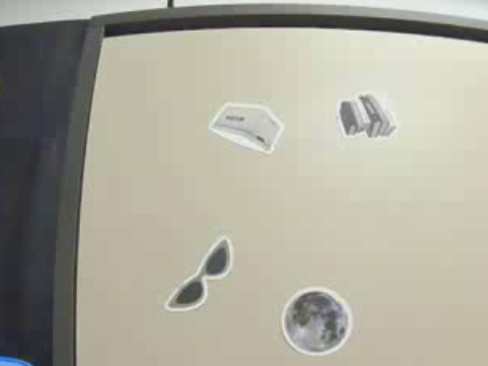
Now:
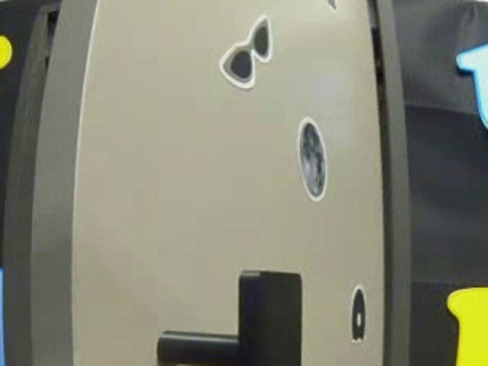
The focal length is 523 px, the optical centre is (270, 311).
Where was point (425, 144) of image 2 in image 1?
hidden
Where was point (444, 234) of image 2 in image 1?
hidden
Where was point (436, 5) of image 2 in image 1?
hidden
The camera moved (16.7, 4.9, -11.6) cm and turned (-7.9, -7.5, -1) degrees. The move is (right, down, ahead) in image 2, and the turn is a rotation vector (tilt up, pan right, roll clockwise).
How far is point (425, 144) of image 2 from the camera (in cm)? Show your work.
Match in image 1: hidden, so can't triangulate
Depth by eye ≈ 99.3 cm
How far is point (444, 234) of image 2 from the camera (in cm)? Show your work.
Match in image 1: hidden, so can't triangulate
Depth by eye ≈ 99.9 cm
